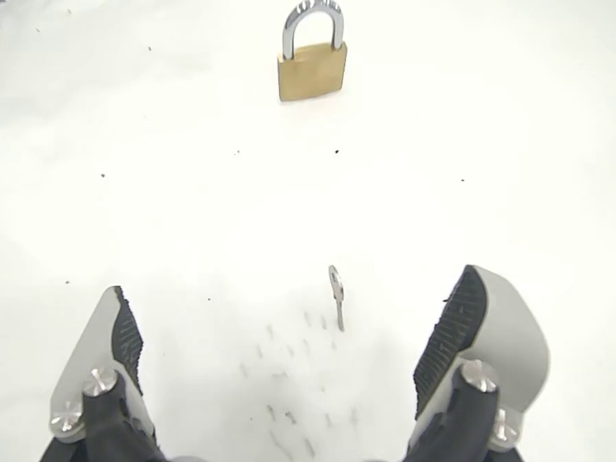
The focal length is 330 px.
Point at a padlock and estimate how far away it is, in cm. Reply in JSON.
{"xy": [312, 67], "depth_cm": 20.9}
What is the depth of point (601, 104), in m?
0.216
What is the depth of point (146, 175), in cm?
21.9
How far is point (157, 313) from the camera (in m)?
0.188
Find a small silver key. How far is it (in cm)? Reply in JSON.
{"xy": [337, 294], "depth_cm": 18.5}
